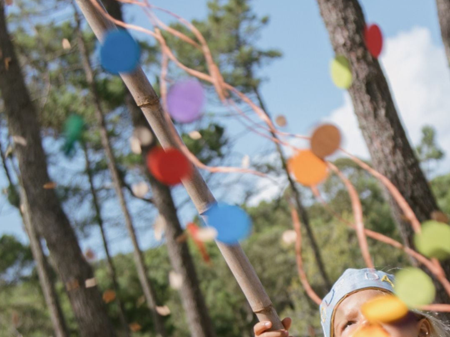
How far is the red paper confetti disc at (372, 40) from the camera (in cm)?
319.5
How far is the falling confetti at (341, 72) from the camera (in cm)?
345.3
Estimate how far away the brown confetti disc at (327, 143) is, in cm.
197.2
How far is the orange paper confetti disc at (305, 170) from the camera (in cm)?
192.8
